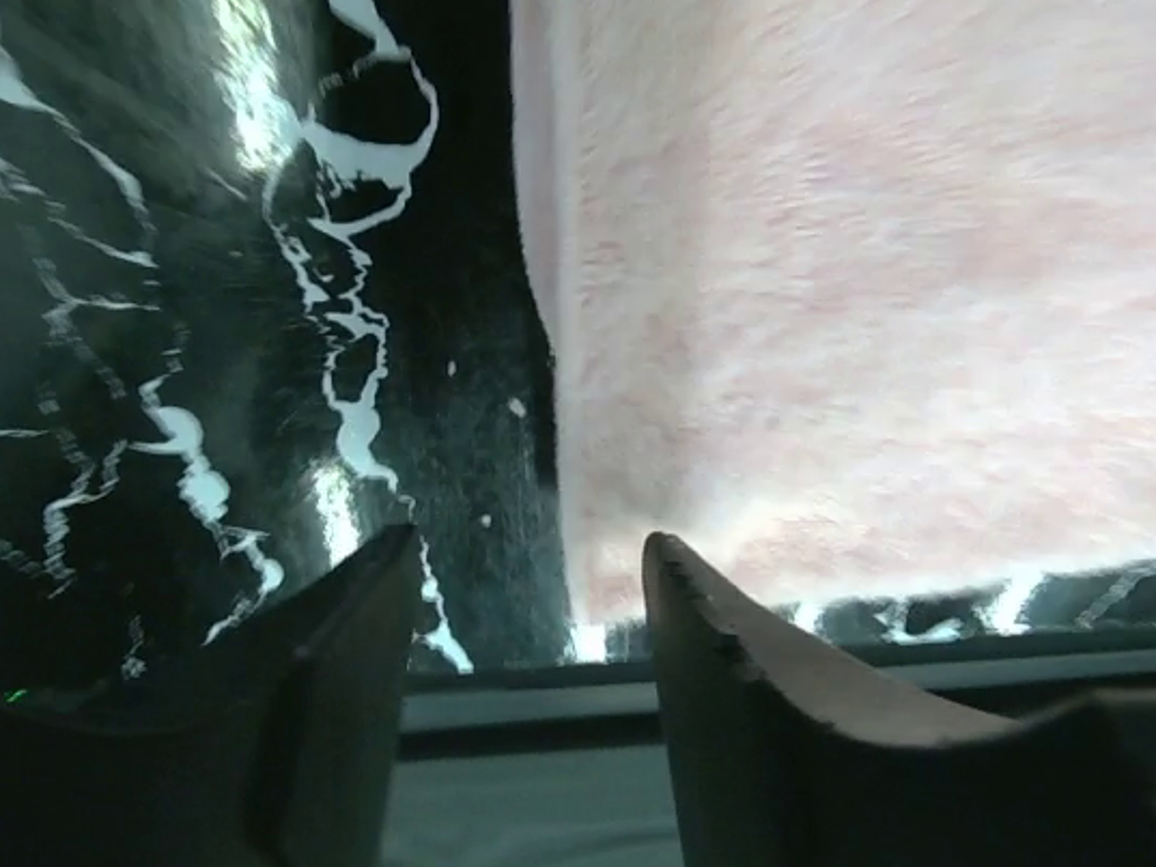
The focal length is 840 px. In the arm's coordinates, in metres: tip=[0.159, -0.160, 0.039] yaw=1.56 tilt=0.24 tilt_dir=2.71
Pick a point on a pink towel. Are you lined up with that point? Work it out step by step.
Pink towel: at (875, 186)
Where the gripper would land: (519, 467)
Offset right in the image: about 0.055 m
Offset up in the image: about 0.060 m
Image right, in the arm's axes = (cos(yaw), sin(yaw)) = (cos(1.56), sin(1.56)) = (0.011, 1.000)
Image up, in the arm's axes = (-sin(yaw), cos(yaw)) = (-1.000, 0.011)
Move = offset right * image right + offset up * image up = 0.055 * (0.011, 1.000) + 0.060 * (-1.000, 0.011) = (-0.059, 0.056) m
New position = tip + move = (0.159, -0.160) + (-0.059, 0.056) = (0.100, -0.104) m
Length of the move = sqrt((-0.059)^2 + 0.056^2) = 0.081 m
Lined up (within 0.02 m)? 0.081 >= 0.02, so no
